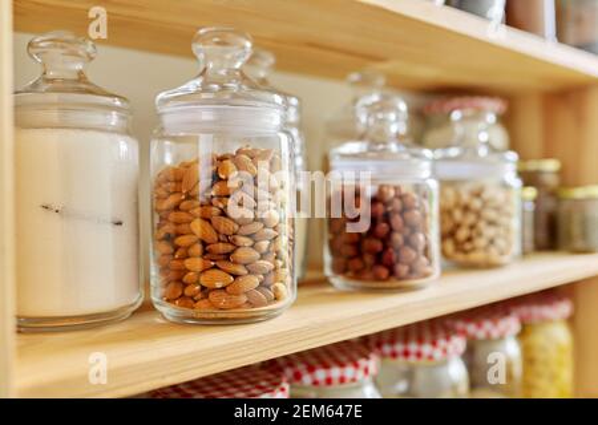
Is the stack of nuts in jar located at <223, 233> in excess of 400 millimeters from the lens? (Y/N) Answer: Y
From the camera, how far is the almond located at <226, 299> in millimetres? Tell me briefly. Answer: About 608 millimeters.
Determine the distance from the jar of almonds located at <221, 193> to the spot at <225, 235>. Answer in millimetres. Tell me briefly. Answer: About 29 millimeters apart.
